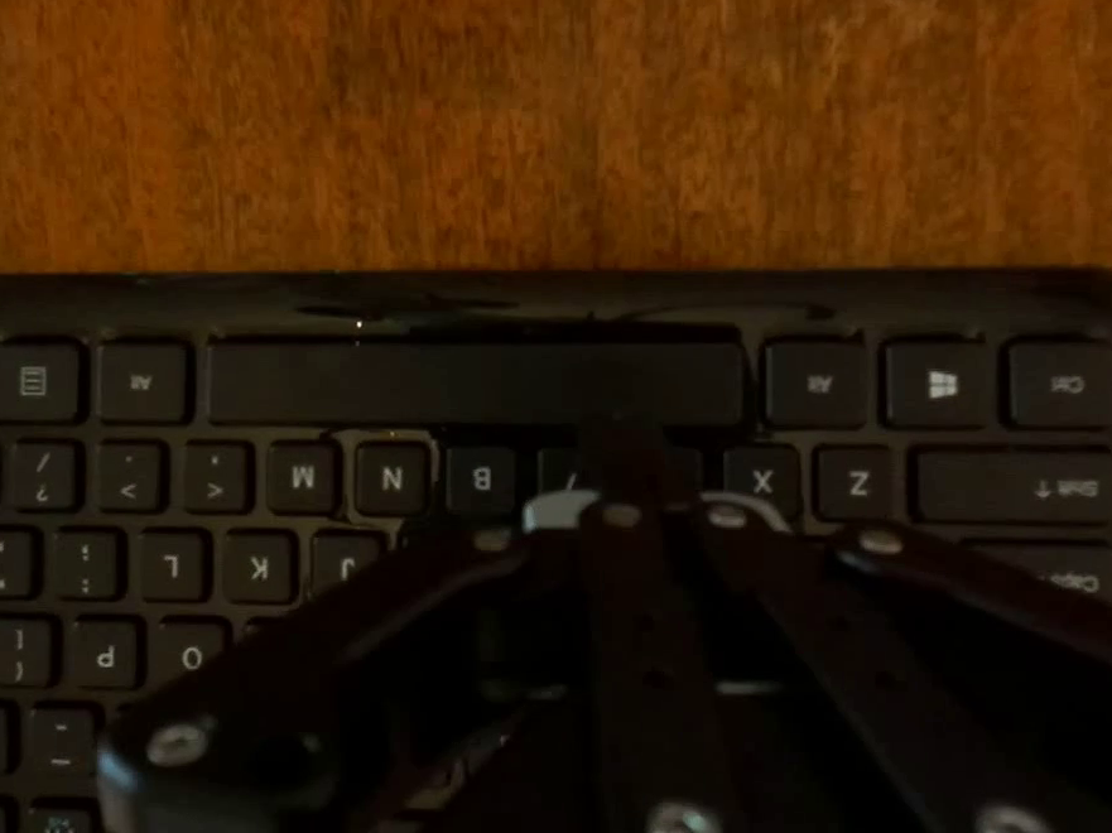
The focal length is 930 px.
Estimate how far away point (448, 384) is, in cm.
19.3
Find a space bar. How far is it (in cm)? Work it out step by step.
Pixel: (375, 383)
Edges: (211, 384), (742, 384)
Apparent span = 742 - 211 = 531 px
Real span ≈ 11.0 cm
Distance = focal length × real span / apparent span = 930 × 11.0 / 531 = 19.3 cm
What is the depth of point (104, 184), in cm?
21.3
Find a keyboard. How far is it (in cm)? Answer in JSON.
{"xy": [0, 484], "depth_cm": 20.3}
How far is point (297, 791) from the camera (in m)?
0.088
